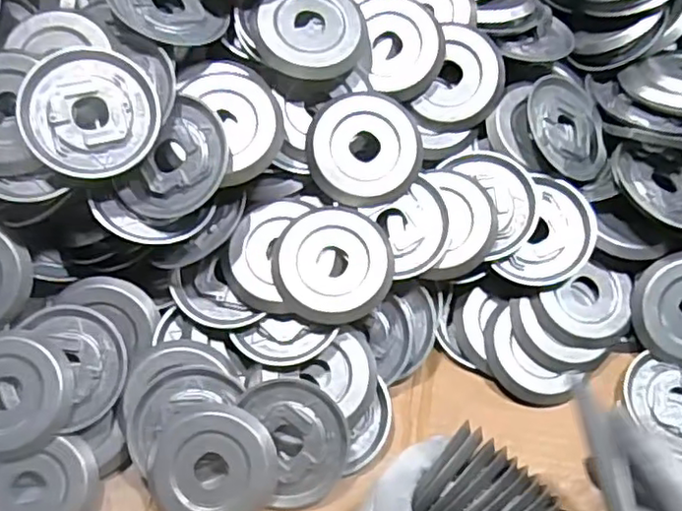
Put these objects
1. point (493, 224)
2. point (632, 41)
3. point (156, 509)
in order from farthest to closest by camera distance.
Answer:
1. point (632, 41)
2. point (493, 224)
3. point (156, 509)

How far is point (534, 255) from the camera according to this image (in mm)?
479

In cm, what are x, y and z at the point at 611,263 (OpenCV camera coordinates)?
(20.9, 0.6, 49.2)

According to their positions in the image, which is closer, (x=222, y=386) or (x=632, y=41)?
(x=222, y=386)

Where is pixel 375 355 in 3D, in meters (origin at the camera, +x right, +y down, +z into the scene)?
(0.026, 0.074, 0.472)

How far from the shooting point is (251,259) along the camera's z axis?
18.31 inches

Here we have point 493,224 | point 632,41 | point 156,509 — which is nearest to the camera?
point 156,509

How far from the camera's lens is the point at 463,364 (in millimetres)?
482

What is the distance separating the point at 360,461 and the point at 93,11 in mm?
368

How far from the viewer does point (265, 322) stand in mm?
462

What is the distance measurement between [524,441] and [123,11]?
1.368ft

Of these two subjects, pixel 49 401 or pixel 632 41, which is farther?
pixel 632 41

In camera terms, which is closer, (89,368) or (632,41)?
(89,368)

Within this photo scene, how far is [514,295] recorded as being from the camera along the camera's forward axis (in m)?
0.483

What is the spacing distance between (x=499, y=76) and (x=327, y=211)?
17.4 centimetres

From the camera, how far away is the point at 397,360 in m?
0.471

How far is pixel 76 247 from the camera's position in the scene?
47.8 cm

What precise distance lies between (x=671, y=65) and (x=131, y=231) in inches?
18.16

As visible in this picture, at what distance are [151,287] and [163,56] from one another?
0.162 metres

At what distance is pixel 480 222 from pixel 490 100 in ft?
0.330

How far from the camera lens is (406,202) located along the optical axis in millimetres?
482

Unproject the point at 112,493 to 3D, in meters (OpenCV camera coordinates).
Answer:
(-0.158, 0.165, 0.447)

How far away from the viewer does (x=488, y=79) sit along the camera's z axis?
19.90 inches
